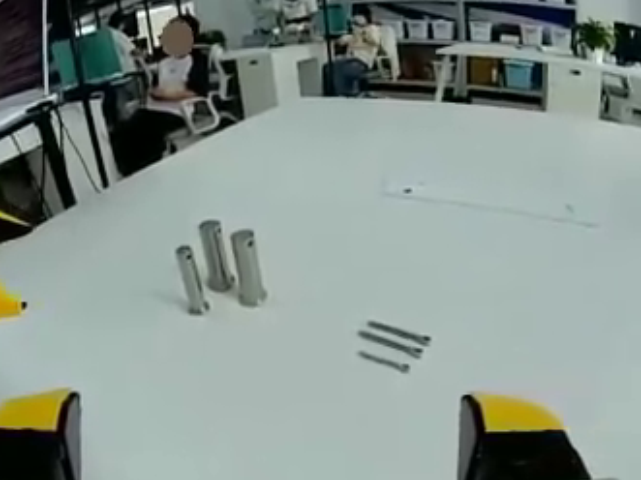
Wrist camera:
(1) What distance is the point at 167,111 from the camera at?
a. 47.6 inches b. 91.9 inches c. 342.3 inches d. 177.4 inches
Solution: b
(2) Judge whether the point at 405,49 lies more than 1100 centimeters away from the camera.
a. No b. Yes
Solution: a
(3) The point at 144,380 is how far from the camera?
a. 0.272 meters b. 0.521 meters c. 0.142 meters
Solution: a
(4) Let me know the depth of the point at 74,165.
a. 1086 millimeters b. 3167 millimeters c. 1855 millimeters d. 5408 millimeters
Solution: c
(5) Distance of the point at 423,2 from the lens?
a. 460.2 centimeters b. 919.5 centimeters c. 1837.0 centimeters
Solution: a
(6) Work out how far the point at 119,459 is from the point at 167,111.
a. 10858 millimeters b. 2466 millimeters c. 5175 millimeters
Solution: b
